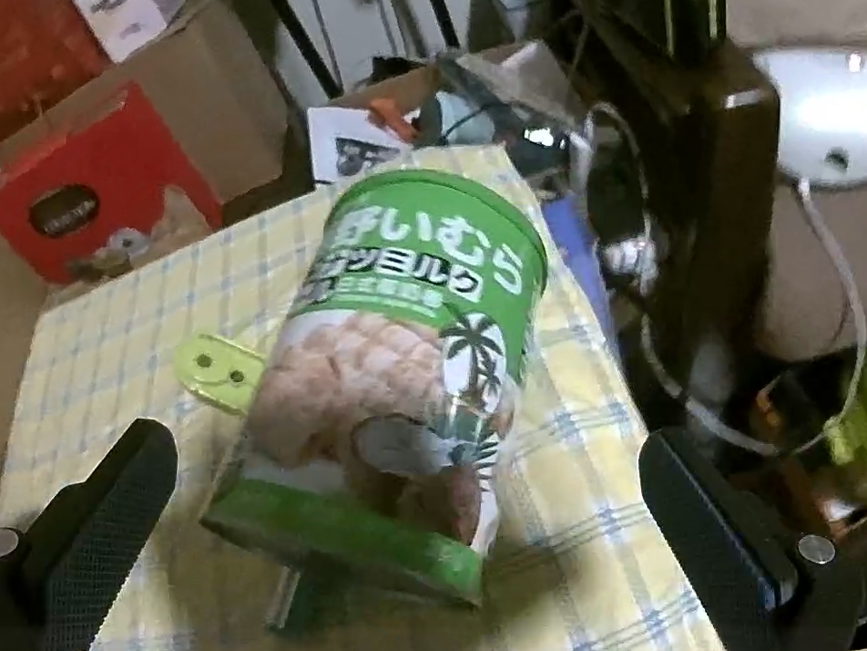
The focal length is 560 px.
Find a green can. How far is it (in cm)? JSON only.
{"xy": [379, 420], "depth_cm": 15.5}
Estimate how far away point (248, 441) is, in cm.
16.4
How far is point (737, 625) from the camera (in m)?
0.059
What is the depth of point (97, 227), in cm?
66.6
